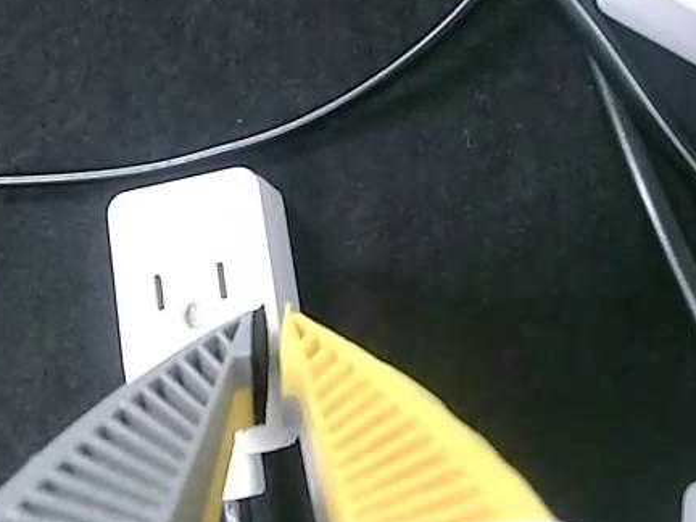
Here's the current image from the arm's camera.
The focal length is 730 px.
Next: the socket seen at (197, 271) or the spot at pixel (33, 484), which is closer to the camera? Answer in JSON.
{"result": "spot at pixel (33, 484)"}
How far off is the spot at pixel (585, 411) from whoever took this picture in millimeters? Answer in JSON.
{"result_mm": 137}
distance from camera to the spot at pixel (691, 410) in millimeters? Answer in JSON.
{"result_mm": 136}
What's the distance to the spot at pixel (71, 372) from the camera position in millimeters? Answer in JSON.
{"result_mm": 146}
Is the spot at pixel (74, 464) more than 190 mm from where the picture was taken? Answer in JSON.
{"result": false}
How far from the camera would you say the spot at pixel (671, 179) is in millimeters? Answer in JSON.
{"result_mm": 139}
